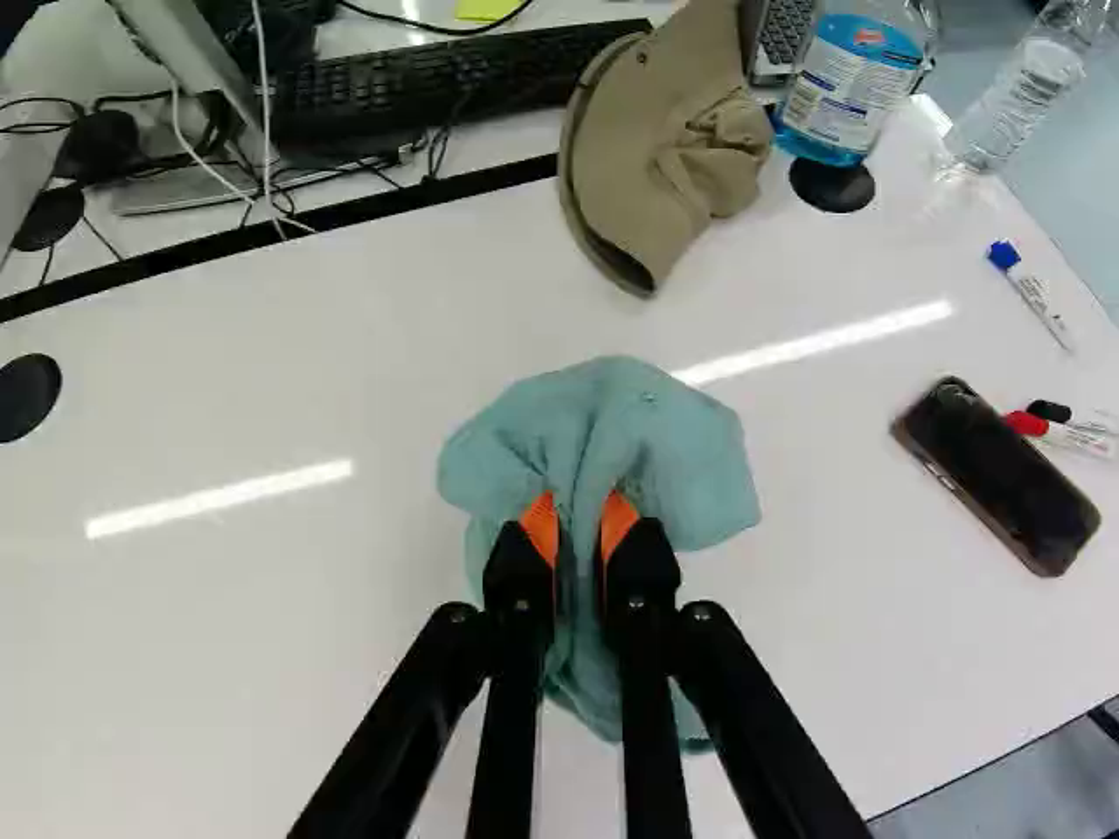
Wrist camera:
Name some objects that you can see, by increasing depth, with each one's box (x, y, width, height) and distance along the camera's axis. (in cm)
- black smartphone: [892, 378, 208, 199]; 33.8 cm
- clear plastic bottle: [775, 0, 164, 166]; 35.1 cm
- whiteboard marker: [988, 239, 87, 114]; 39.4 cm
- beige hat: [558, 0, 215, 295]; 41.8 cm
- black keyboard: [271, 19, 381, 130]; 43.4 cm

